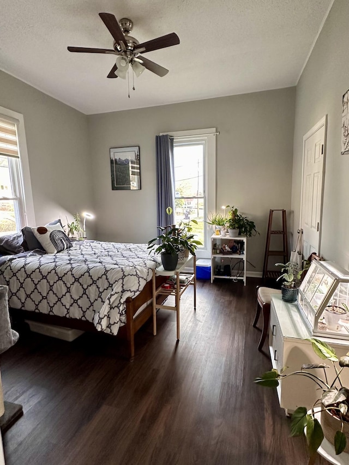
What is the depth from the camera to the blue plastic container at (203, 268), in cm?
413.3
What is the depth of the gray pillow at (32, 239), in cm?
305.1
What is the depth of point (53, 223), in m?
3.588
